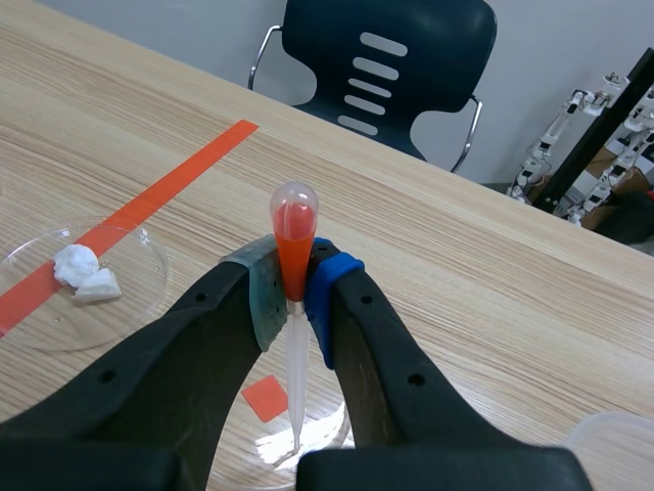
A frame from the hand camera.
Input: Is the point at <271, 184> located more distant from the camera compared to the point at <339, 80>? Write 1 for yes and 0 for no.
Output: 0
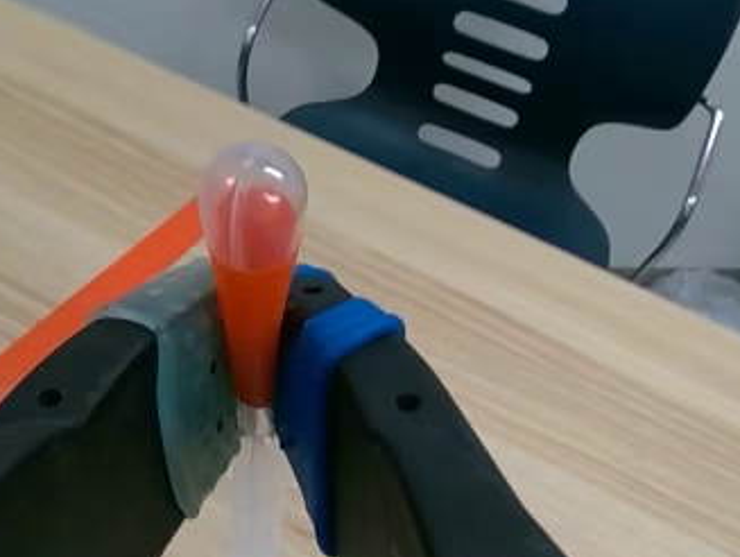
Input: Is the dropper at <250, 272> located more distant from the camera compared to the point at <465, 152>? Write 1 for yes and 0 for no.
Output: 0
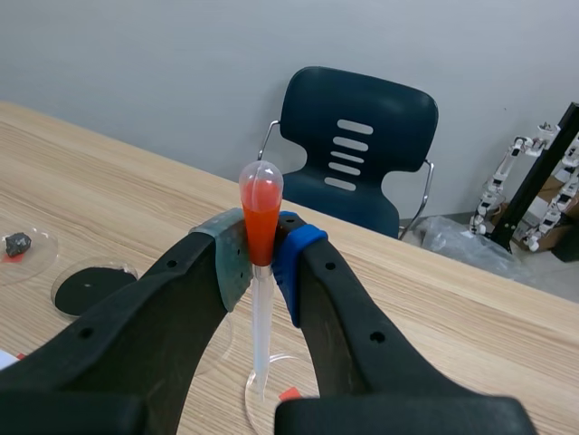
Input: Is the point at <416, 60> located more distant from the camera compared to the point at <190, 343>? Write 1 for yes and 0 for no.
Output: 1
